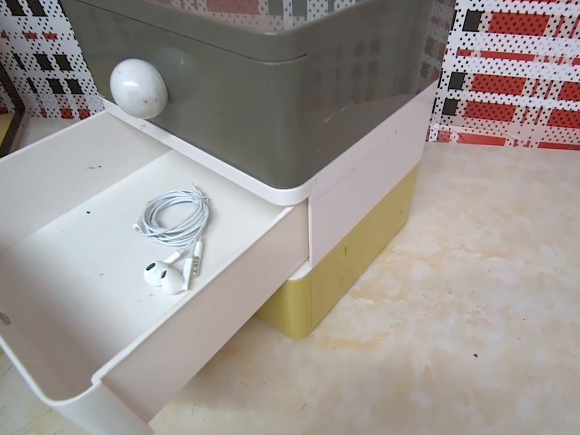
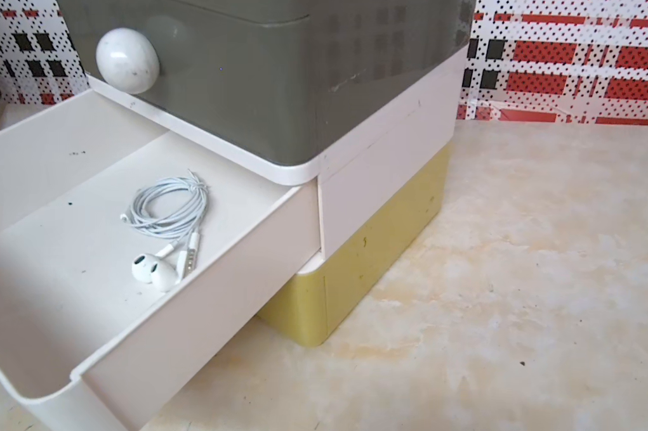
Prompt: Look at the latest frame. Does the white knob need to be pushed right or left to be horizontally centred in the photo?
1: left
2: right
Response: 2

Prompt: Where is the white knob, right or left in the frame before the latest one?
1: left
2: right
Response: 1

